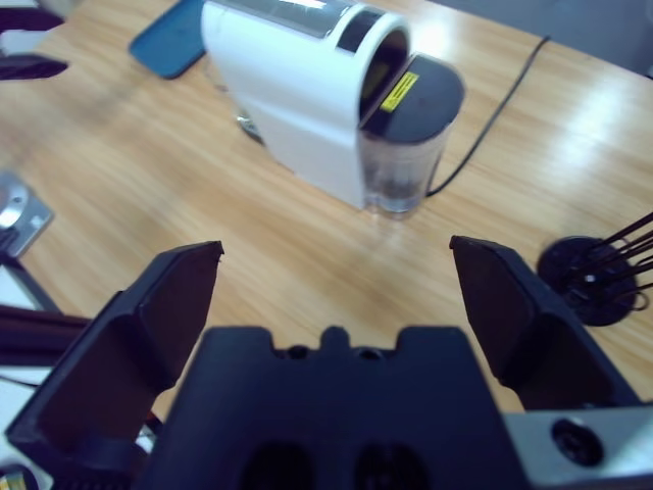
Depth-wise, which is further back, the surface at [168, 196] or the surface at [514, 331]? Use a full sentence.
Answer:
In this photo, of the surface at [168, 196] and the surface at [514, 331], the more distant one is the surface at [168, 196].
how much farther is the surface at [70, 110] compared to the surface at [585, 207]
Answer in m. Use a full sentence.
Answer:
The surface at [70, 110] sits deeper in the scene than the surface at [585, 207], by 0.199m.
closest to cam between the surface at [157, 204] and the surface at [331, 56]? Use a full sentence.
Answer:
Looking at the surface at [157, 204] and the surface at [331, 56], the camera sits closer to the surface at [331, 56].
